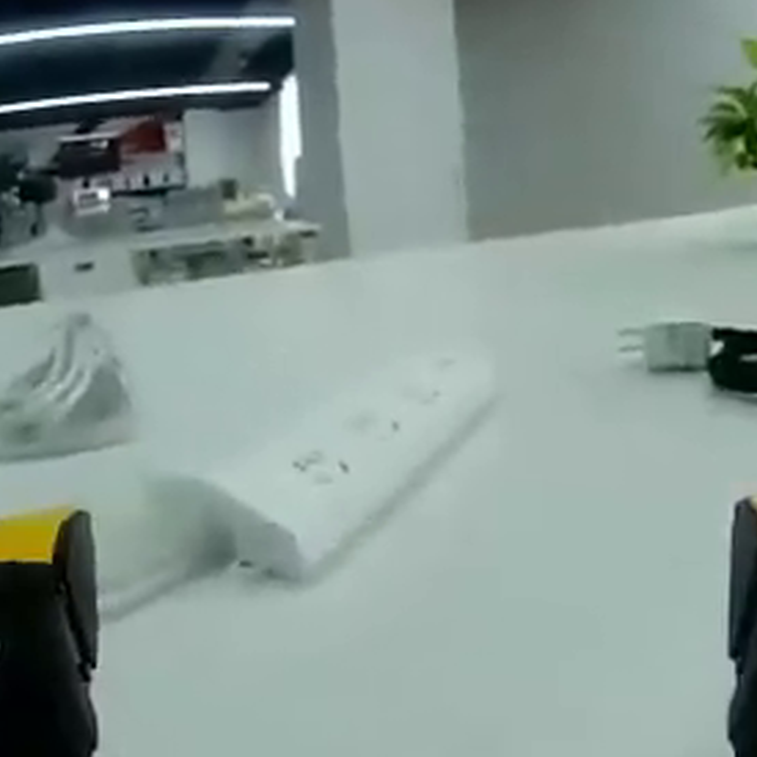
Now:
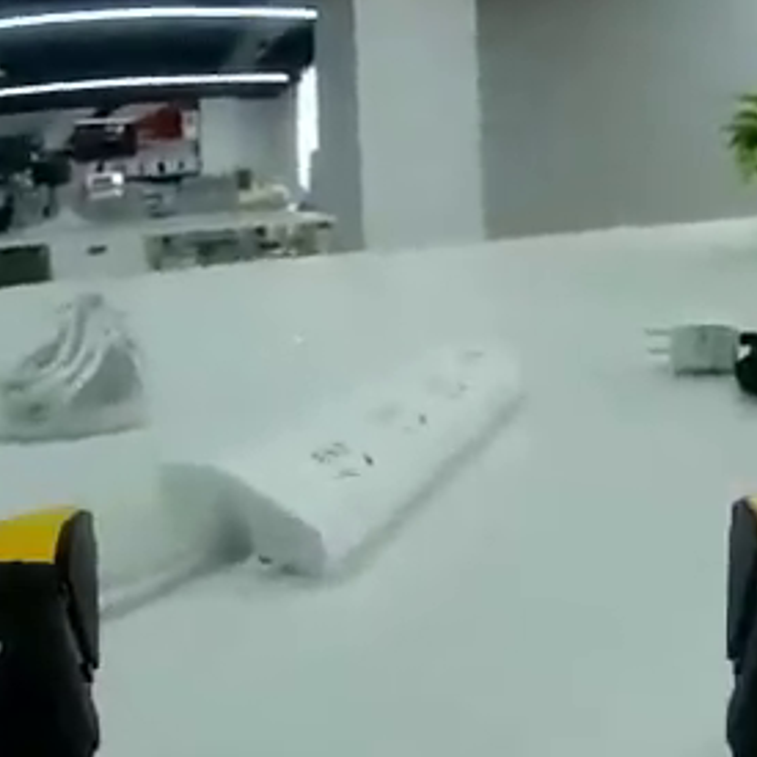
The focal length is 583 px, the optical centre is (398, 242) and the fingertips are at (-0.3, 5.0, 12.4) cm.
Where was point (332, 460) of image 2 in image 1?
[311, 468]
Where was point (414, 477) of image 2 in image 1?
[387, 483]
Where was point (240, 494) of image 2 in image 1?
[224, 504]
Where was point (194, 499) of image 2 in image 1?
[180, 510]
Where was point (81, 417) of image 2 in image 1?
[72, 434]
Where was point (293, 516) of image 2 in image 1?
[271, 521]
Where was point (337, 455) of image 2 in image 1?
[315, 463]
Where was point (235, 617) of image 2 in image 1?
[223, 620]
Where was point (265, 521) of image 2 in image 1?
[247, 528]
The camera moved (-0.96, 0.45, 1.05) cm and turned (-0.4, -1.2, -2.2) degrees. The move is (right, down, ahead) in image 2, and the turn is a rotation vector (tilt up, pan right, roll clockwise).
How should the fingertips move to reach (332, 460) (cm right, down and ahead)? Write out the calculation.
Same point in image 1: (311, 468)
Lens distortion: too large to triangulate
Depth by eye ≈ 21.5 cm
Right of the camera ≈ -2.6 cm
Down from the camera ≈ 8.5 cm
From the fingertips = (right, down, depth) − fingertips = (-2.6, 8.5, 21.5) − (-0.3, 5.0, 12.4) = (-2.3, 3.5, 9.1) cm
Would the fingertips close on that exact spot? no
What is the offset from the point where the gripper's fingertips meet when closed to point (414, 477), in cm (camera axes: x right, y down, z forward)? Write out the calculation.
Same point in image 1: (387, 483)
Lens distortion: small
Without the rotation = (387, 483) rotated by (0.4, 1.2, 2.2) degrees = (390, 478)
Parallax in x = 390 − 414 = -24 px
Pixels from centre = 390 − 398 = -8 px
Depth = (focal length × move right − pixels from centre × move ahead) ÷ parallax = (583 × (-0.96) − (-8) × 1.05) ÷ (-24) = (-559.68 − (-8.4)) ÷ (-24) = -551.28 ÷ (-24) = 23.0 cm
Right of the camera ≈ 0.7 cm
Down from the camera ≈ 9.8 cm
From the fingertips = (right, down, depth) − fingertips = (0.7, 9.8, 23.0) − (-0.3, 5.0, 12.4) = (1.0, 4.8, 10.6) cm
Would the fingertips close on that exact spot? no
